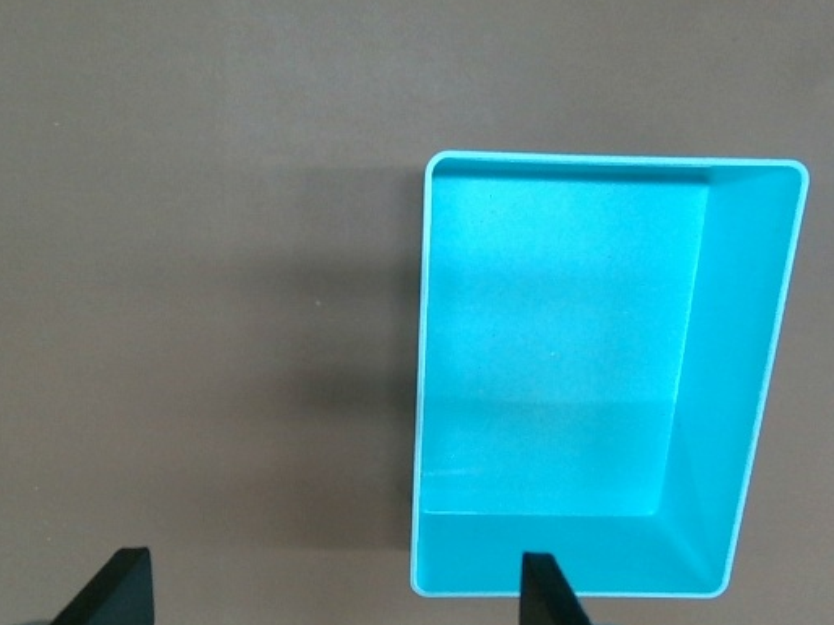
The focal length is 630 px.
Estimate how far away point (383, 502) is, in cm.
55.8
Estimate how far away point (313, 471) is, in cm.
54.9
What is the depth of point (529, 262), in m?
0.50
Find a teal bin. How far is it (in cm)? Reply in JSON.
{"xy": [604, 293], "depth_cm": 50.8}
